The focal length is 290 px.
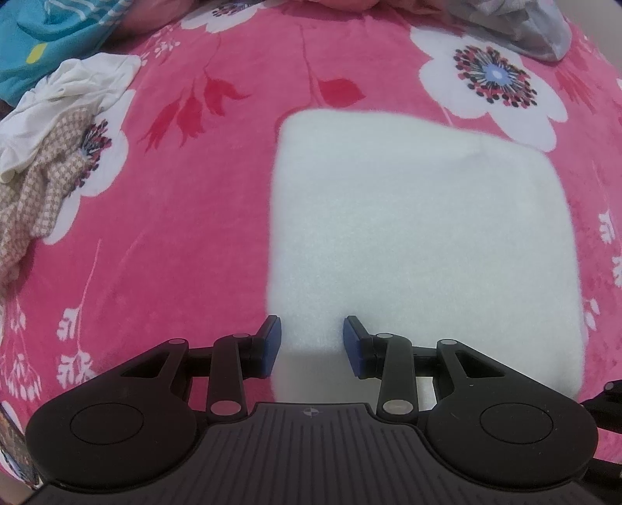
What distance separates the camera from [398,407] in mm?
62

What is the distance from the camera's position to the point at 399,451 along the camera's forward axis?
0.156 ft

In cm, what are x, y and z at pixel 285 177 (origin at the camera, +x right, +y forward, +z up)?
(-2.0, 20.1, 5.8)

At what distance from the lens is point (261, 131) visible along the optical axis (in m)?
0.269

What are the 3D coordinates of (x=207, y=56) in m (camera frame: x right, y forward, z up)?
(-0.153, 0.329, 0.292)

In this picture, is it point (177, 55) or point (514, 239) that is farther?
point (177, 55)

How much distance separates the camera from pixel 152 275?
23.3 cm

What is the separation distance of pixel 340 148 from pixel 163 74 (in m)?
0.331

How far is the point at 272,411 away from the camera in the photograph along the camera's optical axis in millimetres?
61

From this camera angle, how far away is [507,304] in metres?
0.143

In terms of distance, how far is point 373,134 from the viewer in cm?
20.6

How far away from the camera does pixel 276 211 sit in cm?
18.7

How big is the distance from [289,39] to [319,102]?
0.481ft

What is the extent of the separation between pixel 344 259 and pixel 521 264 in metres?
0.111

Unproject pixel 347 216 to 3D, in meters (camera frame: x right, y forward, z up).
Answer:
(0.020, 0.172, 0.025)

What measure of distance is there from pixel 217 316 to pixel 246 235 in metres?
0.069

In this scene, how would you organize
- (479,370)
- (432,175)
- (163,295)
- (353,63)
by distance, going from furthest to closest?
(353,63), (163,295), (432,175), (479,370)

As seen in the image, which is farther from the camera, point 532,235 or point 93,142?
point 93,142

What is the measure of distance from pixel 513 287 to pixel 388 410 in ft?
0.435

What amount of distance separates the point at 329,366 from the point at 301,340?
0.021 meters

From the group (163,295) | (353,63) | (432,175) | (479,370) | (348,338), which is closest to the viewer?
(479,370)

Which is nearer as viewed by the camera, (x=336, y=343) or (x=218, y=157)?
(x=336, y=343)

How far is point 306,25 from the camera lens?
0.327 metres
